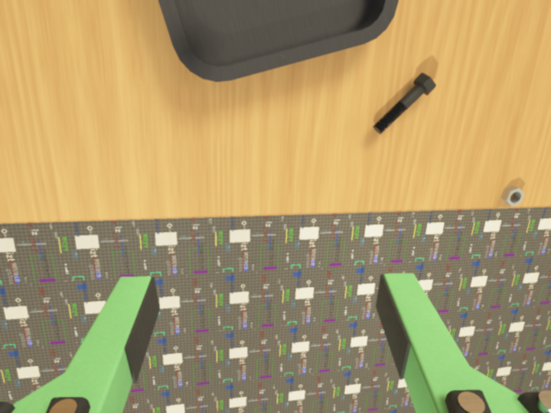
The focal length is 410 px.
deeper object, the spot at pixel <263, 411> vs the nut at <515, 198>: the spot at pixel <263, 411>
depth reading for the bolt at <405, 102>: 26 centimetres
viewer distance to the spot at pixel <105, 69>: 23 centimetres
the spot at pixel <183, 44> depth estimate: 22 centimetres
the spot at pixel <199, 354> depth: 125 centimetres
